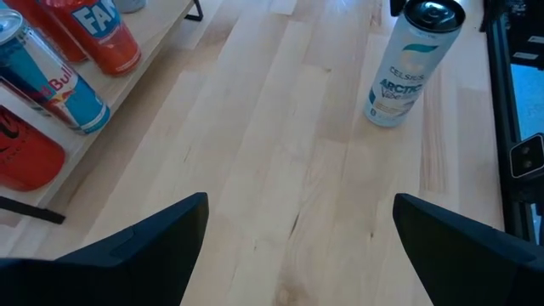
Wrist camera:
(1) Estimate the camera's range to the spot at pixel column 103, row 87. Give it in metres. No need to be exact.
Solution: About 0.38m.
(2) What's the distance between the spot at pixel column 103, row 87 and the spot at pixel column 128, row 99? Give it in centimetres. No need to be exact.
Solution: About 5cm.
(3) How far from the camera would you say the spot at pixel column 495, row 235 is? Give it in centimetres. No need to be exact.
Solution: About 7cm.
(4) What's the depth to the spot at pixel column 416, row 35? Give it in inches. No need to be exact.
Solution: About 10in.
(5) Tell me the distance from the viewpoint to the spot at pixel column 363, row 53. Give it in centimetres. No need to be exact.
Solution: About 45cm.
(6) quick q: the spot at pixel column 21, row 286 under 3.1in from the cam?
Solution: Yes.
